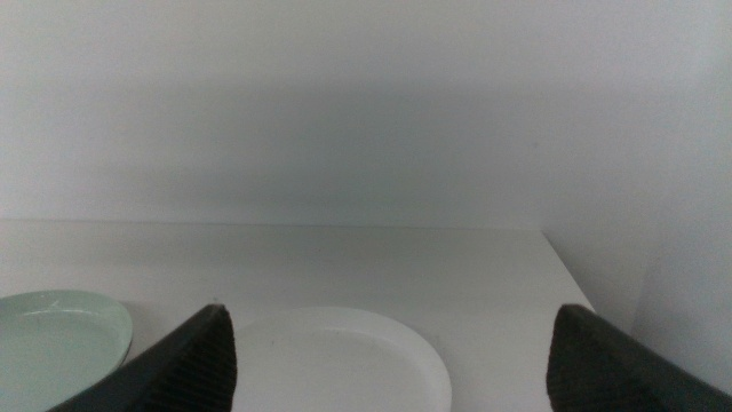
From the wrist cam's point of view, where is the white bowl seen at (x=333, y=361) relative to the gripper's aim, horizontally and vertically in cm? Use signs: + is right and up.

-3.2, -19.0

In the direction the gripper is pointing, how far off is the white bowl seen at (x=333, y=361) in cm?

25.2

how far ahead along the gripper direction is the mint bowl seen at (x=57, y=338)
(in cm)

27.2

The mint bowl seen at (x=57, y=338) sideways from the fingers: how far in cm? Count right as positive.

-26.8

